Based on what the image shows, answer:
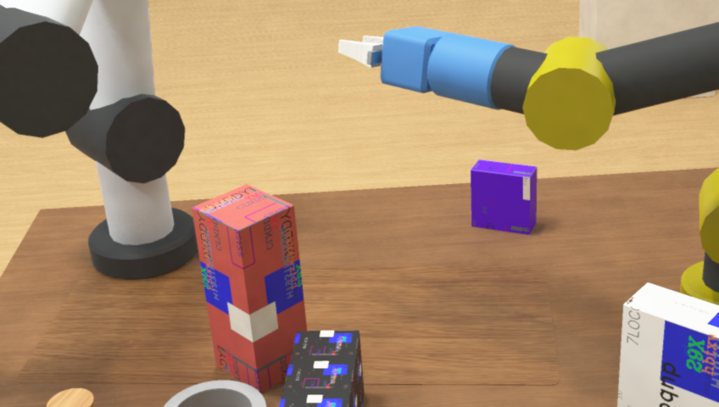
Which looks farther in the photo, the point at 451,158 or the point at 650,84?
the point at 451,158

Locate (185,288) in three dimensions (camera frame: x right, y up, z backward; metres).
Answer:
(-0.209, -0.102, -1.238)

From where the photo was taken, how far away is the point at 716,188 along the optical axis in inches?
42.05

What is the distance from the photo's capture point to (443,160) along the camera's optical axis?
10.313 ft

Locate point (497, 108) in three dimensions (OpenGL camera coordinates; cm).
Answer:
(13.4, 9.2, -100.4)

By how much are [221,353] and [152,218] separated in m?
0.259

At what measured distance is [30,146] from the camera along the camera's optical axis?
11.351ft

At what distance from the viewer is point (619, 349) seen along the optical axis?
42.23 inches

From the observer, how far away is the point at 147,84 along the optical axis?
47.48 inches

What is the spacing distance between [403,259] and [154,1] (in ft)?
13.140

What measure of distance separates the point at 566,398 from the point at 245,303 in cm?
32.6

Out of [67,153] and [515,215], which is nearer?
[515,215]

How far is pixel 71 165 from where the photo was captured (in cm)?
329.2

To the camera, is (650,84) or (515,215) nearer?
(650,84)

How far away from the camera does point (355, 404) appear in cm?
95.4

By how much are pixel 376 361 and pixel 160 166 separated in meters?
0.360

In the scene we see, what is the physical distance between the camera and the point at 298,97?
3708 mm

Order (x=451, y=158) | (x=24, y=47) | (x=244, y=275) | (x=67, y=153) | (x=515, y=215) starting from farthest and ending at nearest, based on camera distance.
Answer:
(x=67, y=153), (x=451, y=158), (x=515, y=215), (x=244, y=275), (x=24, y=47)

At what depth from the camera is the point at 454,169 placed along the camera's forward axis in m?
3.085

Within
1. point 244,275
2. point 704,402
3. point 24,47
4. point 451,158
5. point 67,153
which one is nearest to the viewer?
point 704,402

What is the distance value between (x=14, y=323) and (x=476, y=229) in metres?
0.574

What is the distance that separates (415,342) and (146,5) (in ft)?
1.599

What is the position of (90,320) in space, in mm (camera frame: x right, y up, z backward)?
(-309, -135, -1188)
